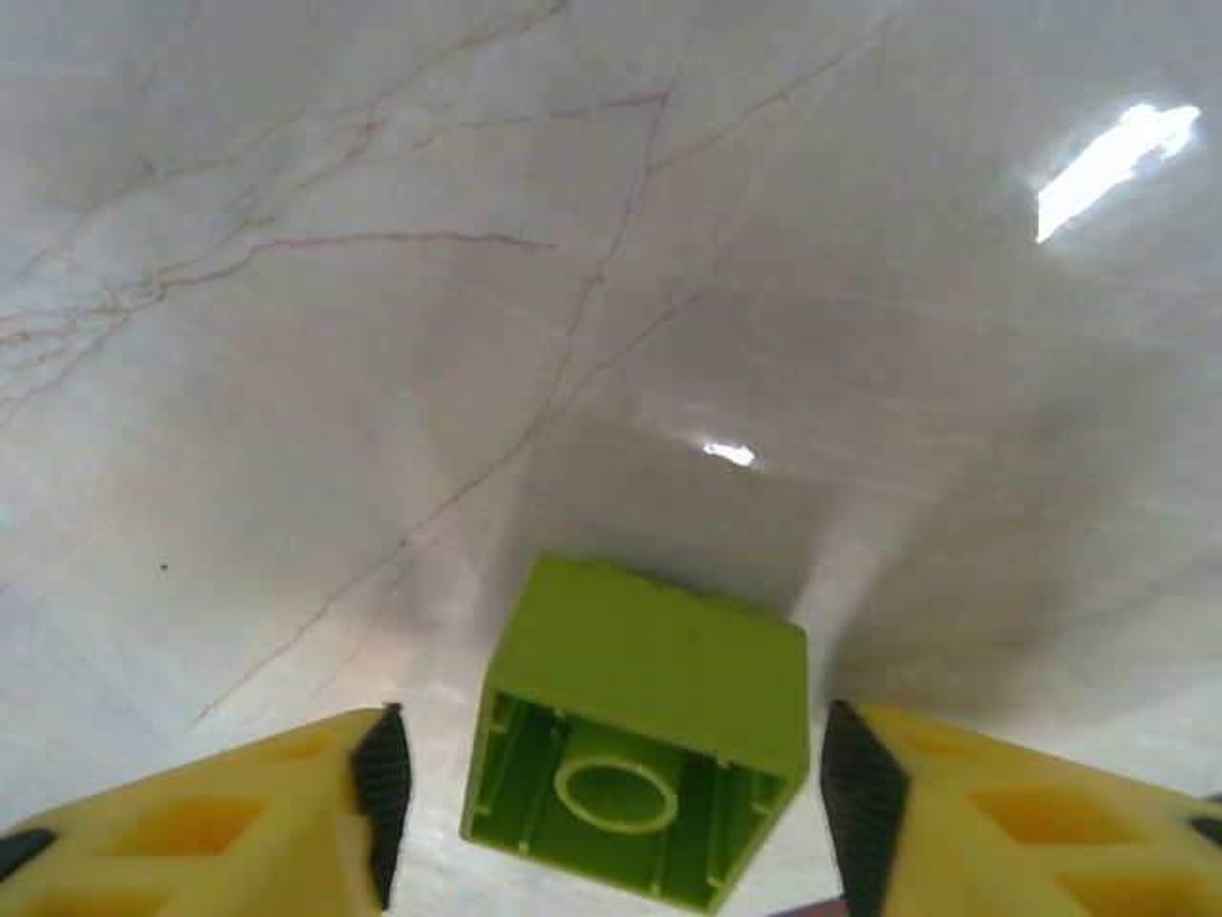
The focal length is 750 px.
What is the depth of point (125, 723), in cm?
13.7
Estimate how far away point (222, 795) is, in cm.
6.9
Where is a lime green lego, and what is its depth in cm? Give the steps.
Location: (640, 746)
Edges: (483, 683), (803, 785)
Size in pixels = sqrt((803 - 483)^2 + (785 - 683)^2) = 336 px
Physical size ≈ 3.1 cm
Distance from the camera = focal length * physical size / size in pixels = 750 * 3.1 / 336 = 6.9 cm
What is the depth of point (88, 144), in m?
0.073
